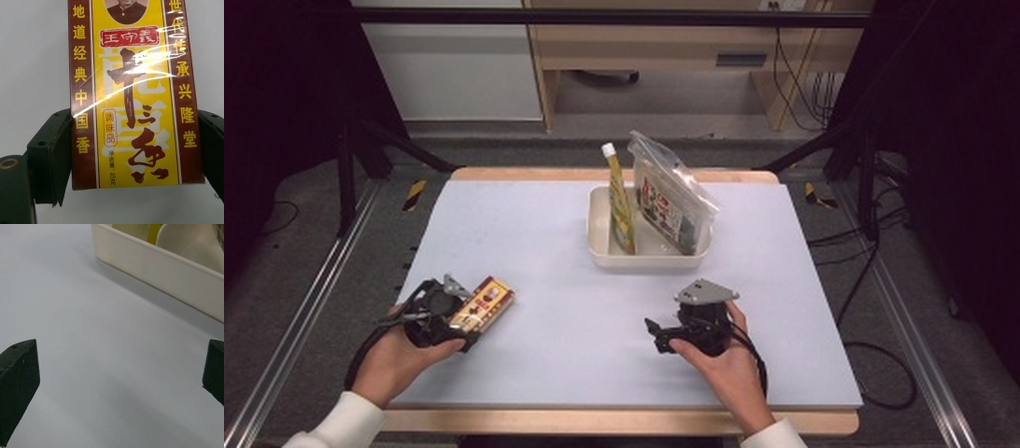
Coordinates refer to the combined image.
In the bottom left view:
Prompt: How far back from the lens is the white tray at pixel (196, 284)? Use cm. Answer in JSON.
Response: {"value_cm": 17.9}

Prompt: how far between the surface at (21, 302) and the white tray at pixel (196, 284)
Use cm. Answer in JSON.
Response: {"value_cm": 16.6}

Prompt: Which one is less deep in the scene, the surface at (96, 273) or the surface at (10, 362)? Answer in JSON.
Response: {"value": "surface at (10, 362)"}

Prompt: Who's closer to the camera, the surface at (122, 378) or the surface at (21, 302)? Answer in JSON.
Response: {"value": "surface at (122, 378)"}

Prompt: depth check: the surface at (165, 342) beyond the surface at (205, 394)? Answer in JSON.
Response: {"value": true}

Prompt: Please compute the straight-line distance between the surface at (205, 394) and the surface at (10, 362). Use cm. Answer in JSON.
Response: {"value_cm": 13.9}

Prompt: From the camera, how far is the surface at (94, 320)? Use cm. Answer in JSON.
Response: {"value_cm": 19.1}

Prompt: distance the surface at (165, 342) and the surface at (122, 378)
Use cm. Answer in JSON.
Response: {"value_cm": 5.3}

